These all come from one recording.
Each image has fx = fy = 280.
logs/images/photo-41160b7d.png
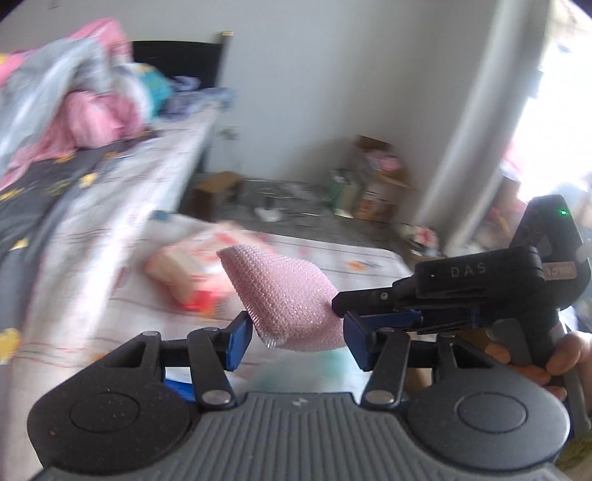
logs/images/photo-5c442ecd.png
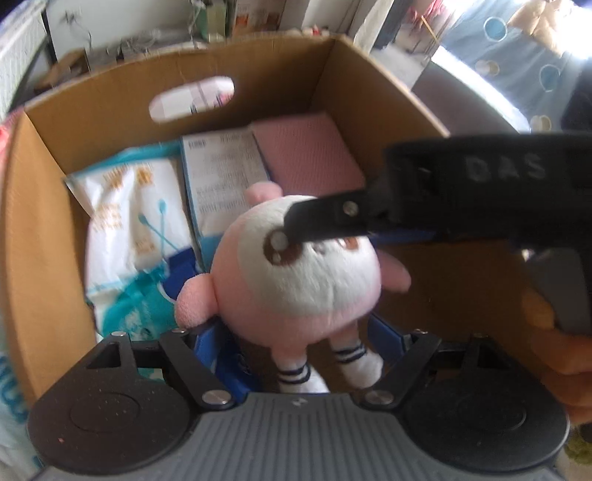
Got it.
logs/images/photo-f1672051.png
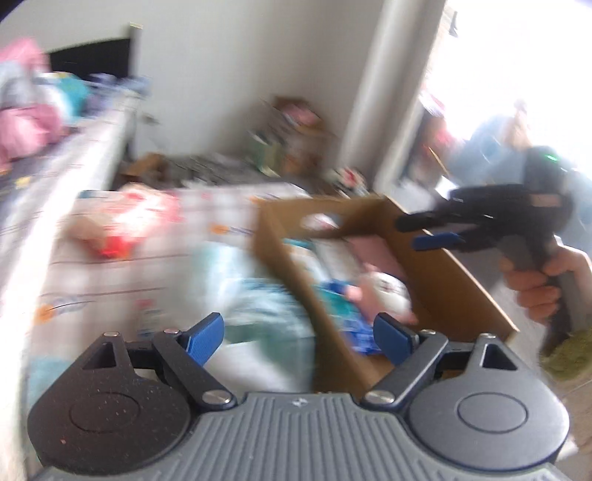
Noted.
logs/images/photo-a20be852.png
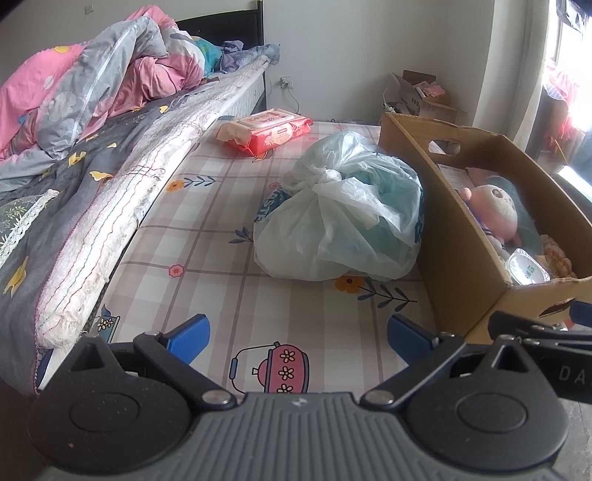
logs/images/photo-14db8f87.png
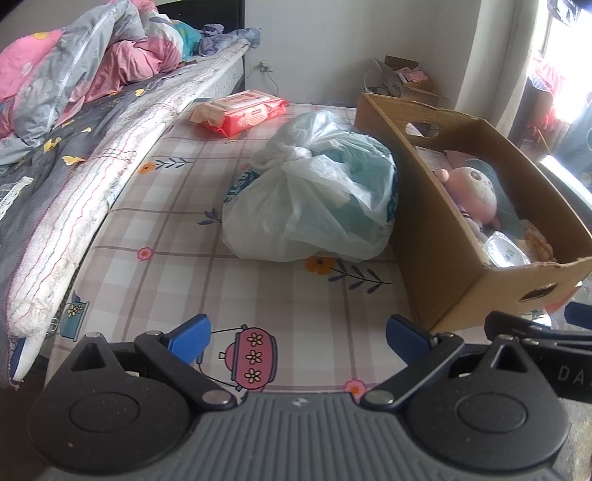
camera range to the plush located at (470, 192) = 0.32 m
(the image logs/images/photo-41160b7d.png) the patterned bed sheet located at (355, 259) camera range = 0.61 m
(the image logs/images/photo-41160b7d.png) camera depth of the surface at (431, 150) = 1.47 m
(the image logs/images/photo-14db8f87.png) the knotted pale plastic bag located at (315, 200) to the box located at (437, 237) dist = 0.12 m
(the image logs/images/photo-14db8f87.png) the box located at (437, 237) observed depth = 0.23 m
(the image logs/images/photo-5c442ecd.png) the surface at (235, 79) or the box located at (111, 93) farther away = the surface at (235, 79)
